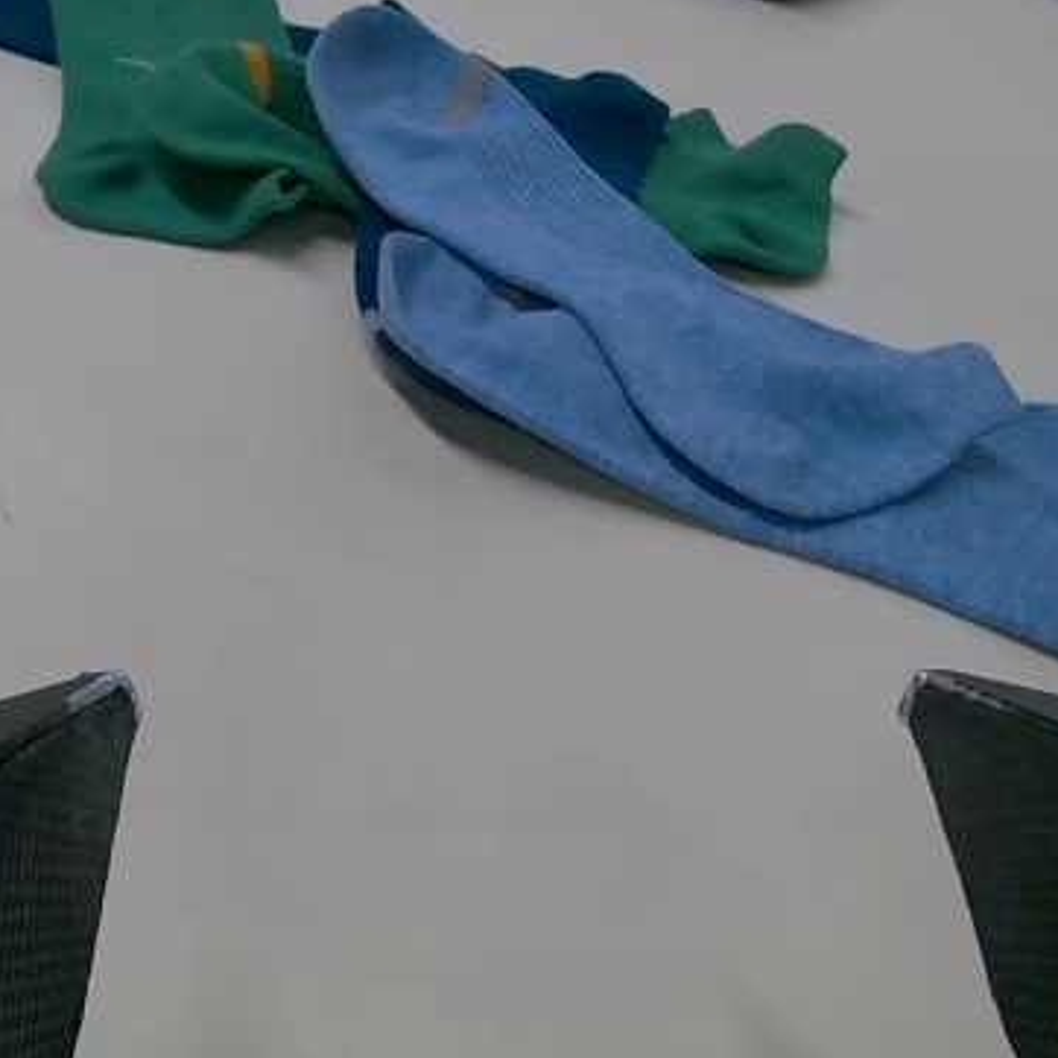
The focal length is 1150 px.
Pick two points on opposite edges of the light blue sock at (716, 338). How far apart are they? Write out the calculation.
Physical size ≈ 19.5 cm
Edge pixels: (316, 107), (941, 468)
Apparent size = √((941 - 316)² + (468 - 107)²) = 722 px
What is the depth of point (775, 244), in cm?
35.1
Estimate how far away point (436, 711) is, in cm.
21.1
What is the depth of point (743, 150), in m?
0.38
